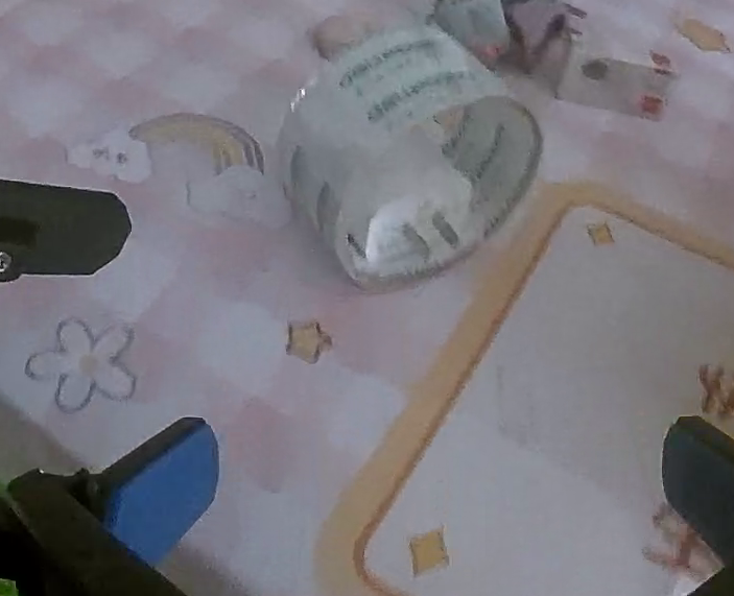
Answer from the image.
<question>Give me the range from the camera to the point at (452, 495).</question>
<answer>About 235 mm.</answer>
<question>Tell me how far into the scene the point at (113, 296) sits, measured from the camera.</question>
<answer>About 272 mm.</answer>
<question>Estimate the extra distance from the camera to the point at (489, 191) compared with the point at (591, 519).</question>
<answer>About 58 mm.</answer>
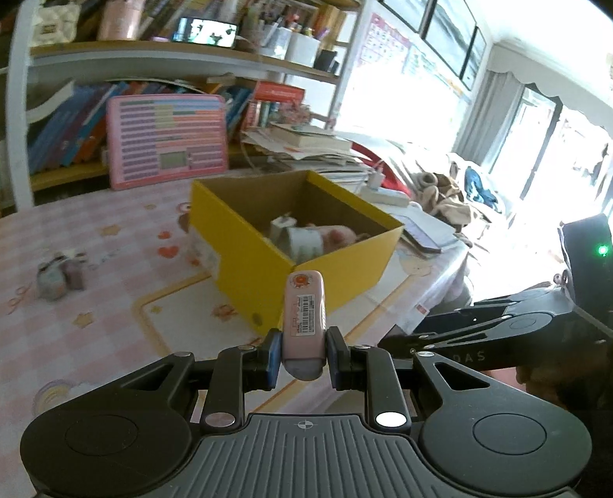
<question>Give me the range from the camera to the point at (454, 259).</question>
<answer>About 664 mm.</answer>
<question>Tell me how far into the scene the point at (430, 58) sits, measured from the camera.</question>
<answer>About 1668 mm.</answer>
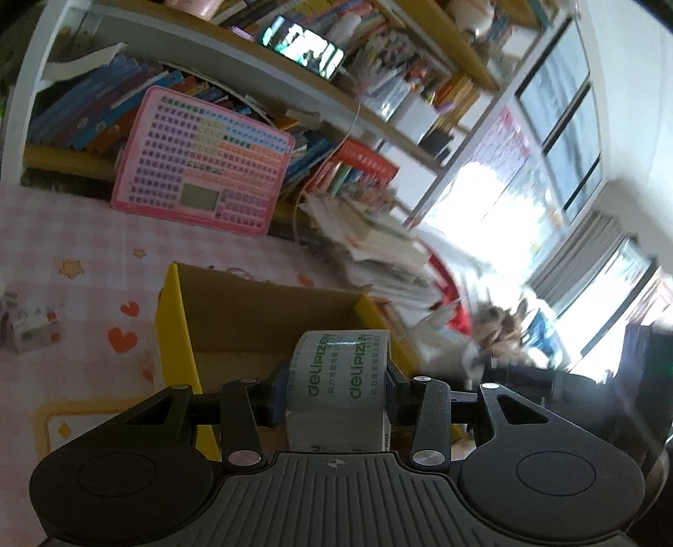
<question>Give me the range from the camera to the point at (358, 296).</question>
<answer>About 387 mm.</answer>
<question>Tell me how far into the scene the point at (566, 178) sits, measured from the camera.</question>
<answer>About 1776 mm.</answer>
